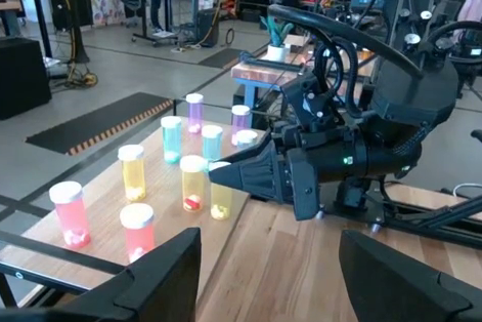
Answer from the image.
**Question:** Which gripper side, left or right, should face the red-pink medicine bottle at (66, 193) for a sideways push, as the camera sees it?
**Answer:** left

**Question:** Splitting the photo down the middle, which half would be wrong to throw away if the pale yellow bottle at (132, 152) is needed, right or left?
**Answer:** left

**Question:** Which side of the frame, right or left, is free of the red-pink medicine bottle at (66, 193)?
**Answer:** right

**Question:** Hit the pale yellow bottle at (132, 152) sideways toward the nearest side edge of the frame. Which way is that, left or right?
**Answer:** left

